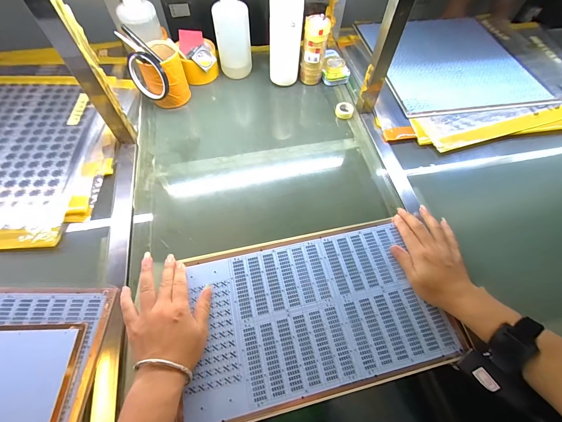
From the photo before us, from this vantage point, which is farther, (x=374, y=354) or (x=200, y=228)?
(x=200, y=228)

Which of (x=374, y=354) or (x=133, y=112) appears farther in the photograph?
(x=133, y=112)

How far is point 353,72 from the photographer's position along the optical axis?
65.1 cm

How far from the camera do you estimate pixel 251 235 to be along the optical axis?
0.473 meters

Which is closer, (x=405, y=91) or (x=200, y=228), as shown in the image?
(x=200, y=228)

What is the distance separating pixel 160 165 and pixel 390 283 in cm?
45.3

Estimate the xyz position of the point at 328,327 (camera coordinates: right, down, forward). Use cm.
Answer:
(6.6, 16.4, 39.3)

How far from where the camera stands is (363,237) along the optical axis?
461 millimetres

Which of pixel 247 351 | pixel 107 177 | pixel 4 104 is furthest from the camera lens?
pixel 4 104

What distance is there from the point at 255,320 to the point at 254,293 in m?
0.038

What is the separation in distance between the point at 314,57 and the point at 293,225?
1.193 feet

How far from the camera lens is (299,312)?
1.314 feet

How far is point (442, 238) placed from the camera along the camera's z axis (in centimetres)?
43.5

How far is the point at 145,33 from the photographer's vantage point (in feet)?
1.754

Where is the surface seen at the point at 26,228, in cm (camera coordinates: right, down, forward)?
(-39.8, 2.7, 43.5)

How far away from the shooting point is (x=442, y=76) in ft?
2.092

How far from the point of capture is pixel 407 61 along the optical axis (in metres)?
0.675

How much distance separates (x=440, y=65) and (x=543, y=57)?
0.288m

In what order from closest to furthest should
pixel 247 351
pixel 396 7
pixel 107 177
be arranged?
pixel 247 351
pixel 396 7
pixel 107 177

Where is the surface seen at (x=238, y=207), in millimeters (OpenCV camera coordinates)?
(-74, -7, 485)

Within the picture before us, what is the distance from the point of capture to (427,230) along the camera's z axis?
44.4 cm

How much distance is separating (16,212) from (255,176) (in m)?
0.387

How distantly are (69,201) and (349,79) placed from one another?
2.021 feet
